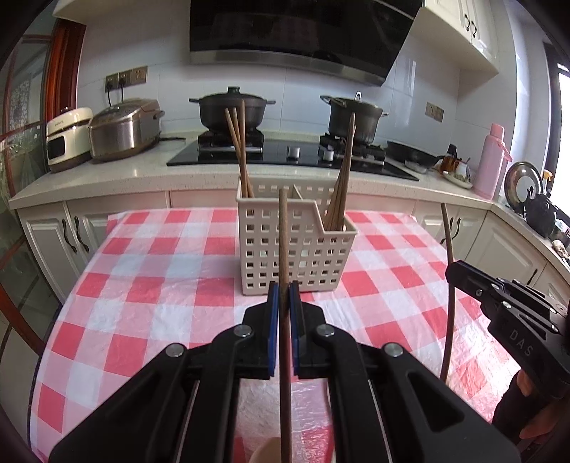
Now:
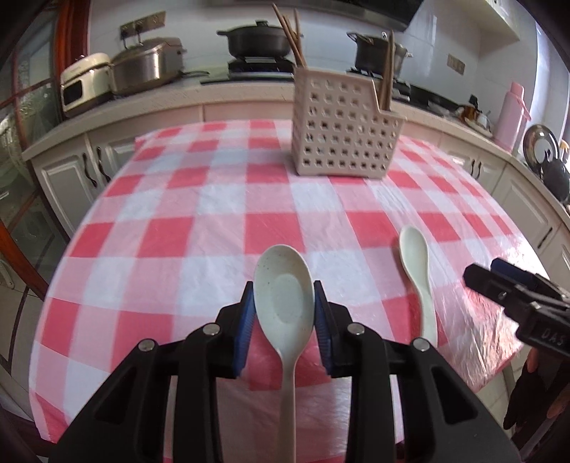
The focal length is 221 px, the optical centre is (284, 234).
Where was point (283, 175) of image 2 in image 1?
[230, 295]
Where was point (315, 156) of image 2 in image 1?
[258, 280]
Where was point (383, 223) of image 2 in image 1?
hidden
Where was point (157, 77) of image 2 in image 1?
[132, 146]
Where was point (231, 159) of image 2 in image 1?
[184, 270]
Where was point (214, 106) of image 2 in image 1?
[179, 192]
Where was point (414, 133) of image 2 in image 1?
[386, 205]
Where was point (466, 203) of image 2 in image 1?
[431, 296]
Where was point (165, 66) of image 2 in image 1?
[140, 135]
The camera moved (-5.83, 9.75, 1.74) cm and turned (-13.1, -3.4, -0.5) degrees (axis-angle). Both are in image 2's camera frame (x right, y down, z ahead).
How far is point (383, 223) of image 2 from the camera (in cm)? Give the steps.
Same point in image 1: hidden, so can't triangulate
Depth ≈ 24.2 cm
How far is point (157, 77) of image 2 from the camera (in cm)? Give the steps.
Same point in image 1: (132, 146)
Lens distortion: too large to triangulate
Depth ≈ 51.4 cm
